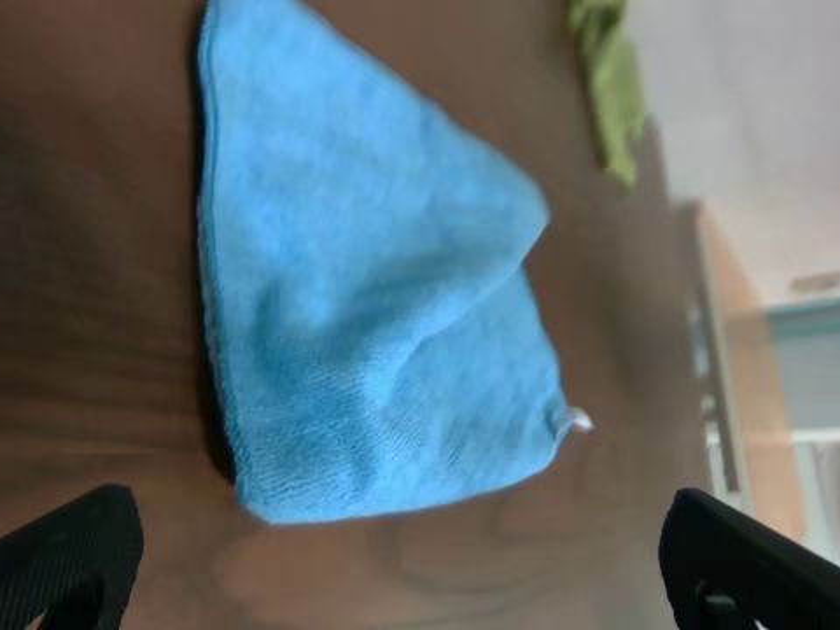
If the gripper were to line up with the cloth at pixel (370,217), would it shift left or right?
Left.
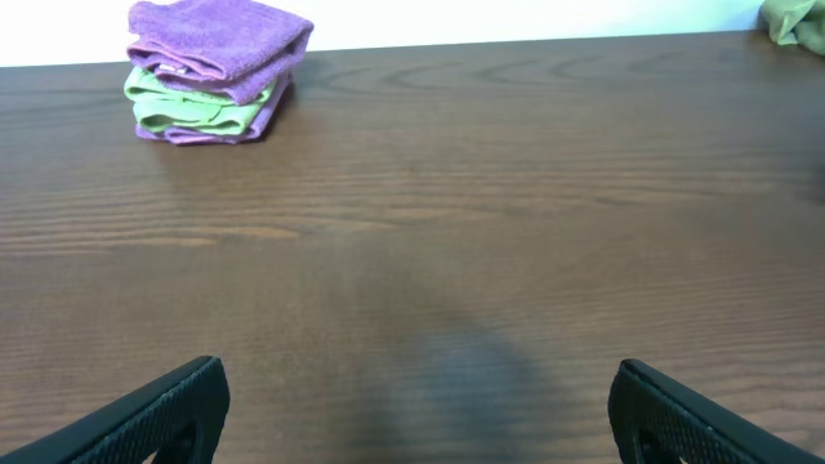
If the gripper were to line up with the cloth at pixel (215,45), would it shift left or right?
Left.
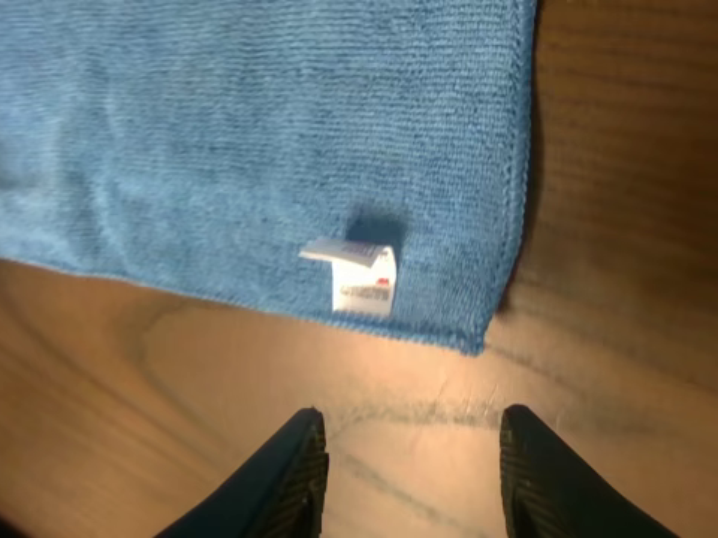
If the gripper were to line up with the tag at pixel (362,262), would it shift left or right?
Left.
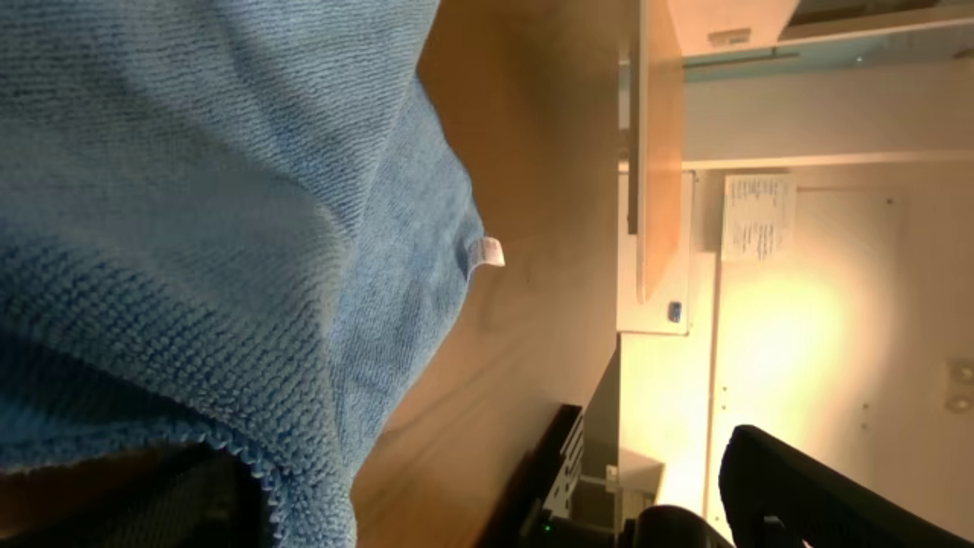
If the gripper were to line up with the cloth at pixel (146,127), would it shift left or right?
Left.
